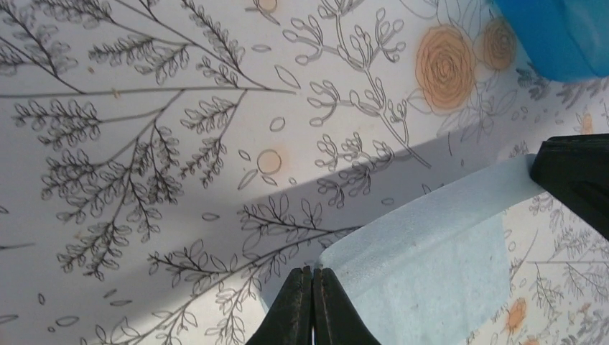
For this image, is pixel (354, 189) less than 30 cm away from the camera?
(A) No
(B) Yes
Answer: (B) Yes
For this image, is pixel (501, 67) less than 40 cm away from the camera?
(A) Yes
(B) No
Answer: (A) Yes
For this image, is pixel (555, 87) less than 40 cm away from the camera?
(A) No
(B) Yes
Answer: (B) Yes
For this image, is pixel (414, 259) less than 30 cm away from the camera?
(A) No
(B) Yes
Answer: (B) Yes
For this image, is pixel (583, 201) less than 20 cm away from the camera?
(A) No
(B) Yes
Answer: (B) Yes
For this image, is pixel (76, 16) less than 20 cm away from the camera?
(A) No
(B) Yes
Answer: (B) Yes
